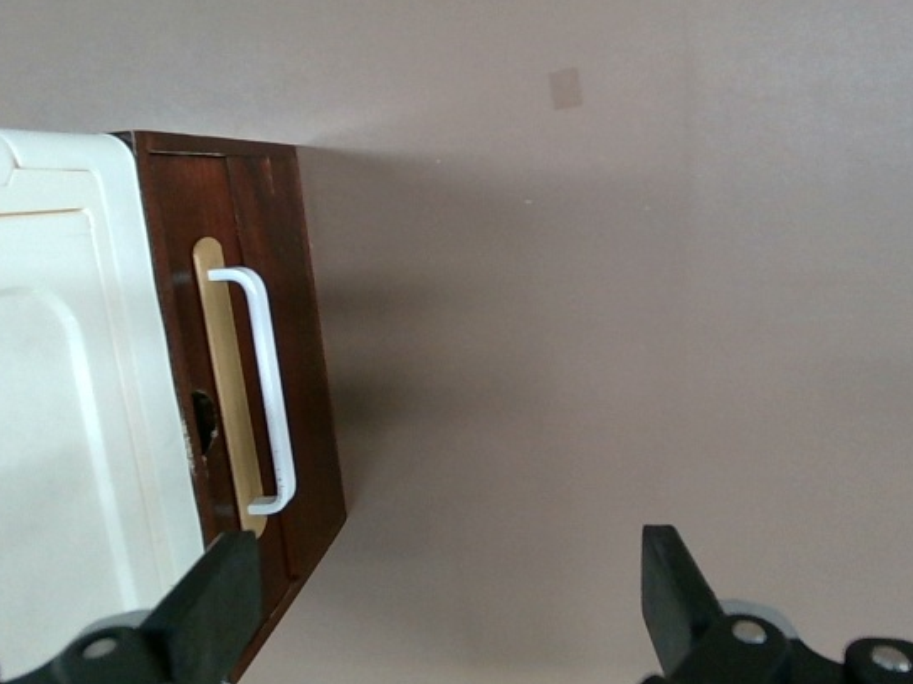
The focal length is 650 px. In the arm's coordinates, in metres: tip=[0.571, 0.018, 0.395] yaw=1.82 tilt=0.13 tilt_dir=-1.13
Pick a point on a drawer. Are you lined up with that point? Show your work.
Drawer: at (271, 340)
Spot straight below the gripper: (538, 272)
Offset right in the picture ≈ -0.165 m
Offset up in the picture ≈ -0.023 m
Picture right, in the arm's axes = (cos(yaw), sin(yaw)) = (cos(1.82), sin(1.82)) = (-0.247, 0.969)
Picture up, in the arm's axes = (-sin(yaw), cos(yaw)) = (-0.969, -0.247)
Move = offset right × picture right + offset up × picture up = -0.165 × (-0.247, 0.969) + (-0.023) × (-0.969, -0.247) = (0.063, -0.154) m
Target = tip + move = (0.571, 0.018) + (0.063, -0.154) = (0.634, -0.136) m
Length of the move = √(0.063² + (-0.154)²) = 0.166 m
Lined up (within 0.02 m)? 0.166 ≥ 0.02, so no
